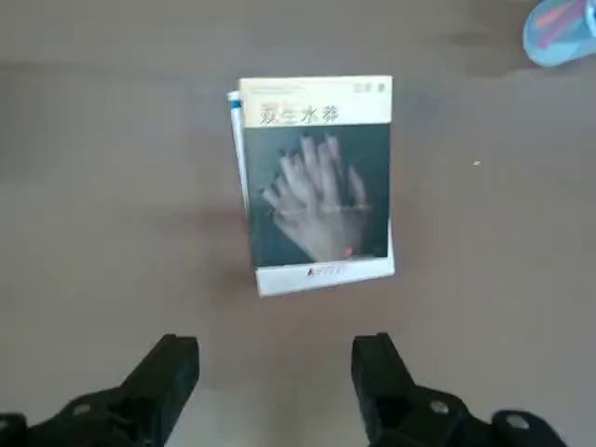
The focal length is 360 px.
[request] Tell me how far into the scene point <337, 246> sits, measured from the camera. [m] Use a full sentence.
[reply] Point <337, 246> is at a depth of 0.428 m.
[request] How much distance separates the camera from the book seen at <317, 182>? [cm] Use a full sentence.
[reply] The camera is separated from the book seen at <317, 182> by 40.9 cm.
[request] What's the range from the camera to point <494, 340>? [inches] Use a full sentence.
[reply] The depth of point <494, 340> is 21.8 in.
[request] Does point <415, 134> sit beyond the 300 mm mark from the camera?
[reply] yes
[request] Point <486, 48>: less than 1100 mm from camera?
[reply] yes
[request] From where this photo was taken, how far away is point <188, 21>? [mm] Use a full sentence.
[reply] From the lens, point <188, 21> is about 406 mm away.
